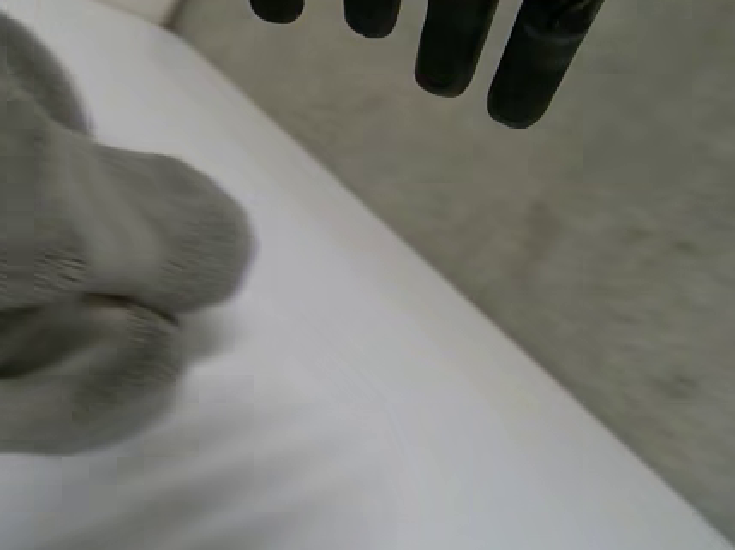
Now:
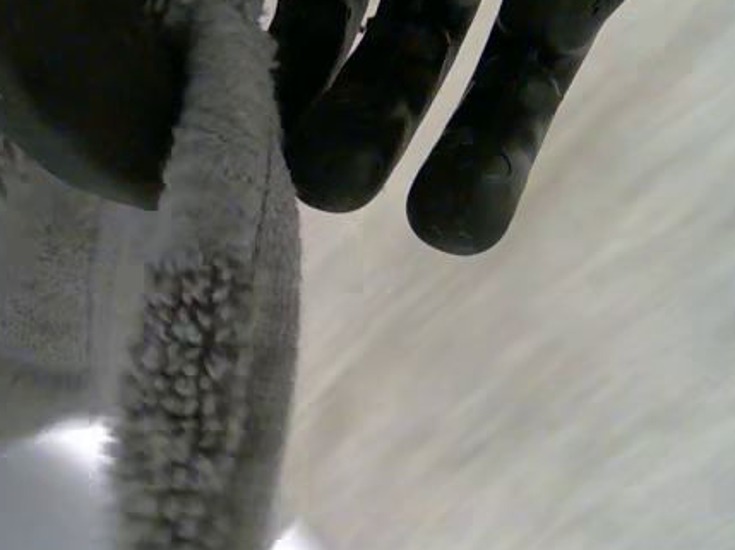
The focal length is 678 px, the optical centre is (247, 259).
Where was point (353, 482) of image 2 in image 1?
[561, 292]
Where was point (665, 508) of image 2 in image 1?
out of view
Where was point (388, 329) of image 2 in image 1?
[582, 149]
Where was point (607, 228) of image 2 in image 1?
out of view
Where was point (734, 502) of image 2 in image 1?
out of view
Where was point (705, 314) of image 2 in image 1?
out of view
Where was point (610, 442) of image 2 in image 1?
out of view
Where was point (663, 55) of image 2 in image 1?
out of view
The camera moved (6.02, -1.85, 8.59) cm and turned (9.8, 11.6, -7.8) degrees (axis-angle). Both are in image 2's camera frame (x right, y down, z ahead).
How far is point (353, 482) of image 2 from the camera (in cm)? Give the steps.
Same point in image 1: (561, 292)
Lens distortion: small
With the camera's turn undone = (561, 292) rotated by (-9.8, -11.6, 7.8) degrees = (398, 436)
Shift in y = 436 - 482 = -46 px
Pixels from centre = 436 - 259 = 177 px
Depth = (focal length × move down - pixels from centre × move ahead) / shift = (678 × (-1.85) - 177 × 8.59) / (-46) = (-1254.3 - 1520.43) / (-46) = -2774.73 / (-46) = 60.3 cm
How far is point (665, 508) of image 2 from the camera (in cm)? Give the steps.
Same point in image 1: out of view, so can't triangulate
Estimated depth ≈ 48.8 cm
